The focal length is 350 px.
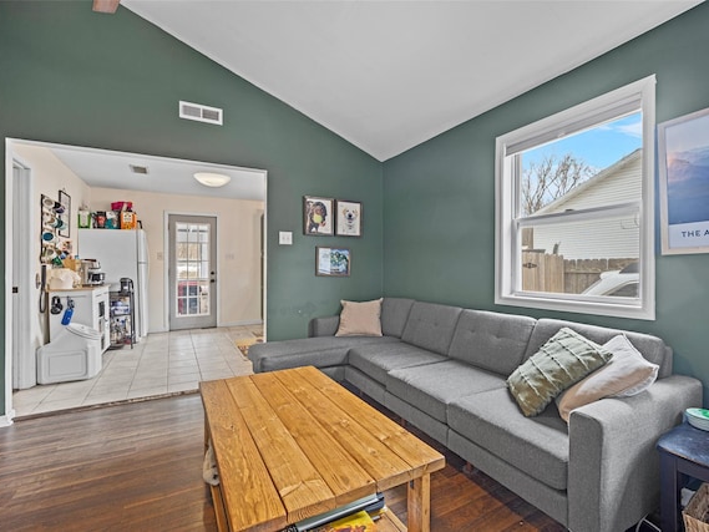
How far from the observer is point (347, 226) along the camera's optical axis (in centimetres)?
413

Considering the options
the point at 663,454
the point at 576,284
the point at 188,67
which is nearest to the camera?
the point at 663,454

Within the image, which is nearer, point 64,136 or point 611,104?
point 611,104

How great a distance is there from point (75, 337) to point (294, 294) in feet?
7.34

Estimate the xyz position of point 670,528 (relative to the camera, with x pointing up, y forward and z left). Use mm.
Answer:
(-1028, 1331, -1238)

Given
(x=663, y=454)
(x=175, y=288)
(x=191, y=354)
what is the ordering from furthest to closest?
(x=175, y=288), (x=191, y=354), (x=663, y=454)

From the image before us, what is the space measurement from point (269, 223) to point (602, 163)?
2907 millimetres

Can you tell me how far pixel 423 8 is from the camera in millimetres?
2282

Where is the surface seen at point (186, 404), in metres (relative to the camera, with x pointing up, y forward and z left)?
(-1.18, 3.10, 1.43)

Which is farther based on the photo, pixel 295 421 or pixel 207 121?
pixel 207 121

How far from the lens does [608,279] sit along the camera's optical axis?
7.20ft

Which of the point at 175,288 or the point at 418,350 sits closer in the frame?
the point at 418,350

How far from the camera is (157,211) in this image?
20.7 ft

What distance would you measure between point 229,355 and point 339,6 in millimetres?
3928

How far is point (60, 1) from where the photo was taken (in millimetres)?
2937

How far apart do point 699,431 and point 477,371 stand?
1.16 m

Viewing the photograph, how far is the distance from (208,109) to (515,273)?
3152 mm

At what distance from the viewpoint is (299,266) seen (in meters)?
3.88

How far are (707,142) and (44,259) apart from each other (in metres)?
5.48

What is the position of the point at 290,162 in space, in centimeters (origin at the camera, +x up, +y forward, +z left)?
(110, 383, 67)

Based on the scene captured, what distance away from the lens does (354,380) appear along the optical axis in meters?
3.03

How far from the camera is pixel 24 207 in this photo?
3373mm

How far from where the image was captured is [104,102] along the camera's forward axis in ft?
10.1
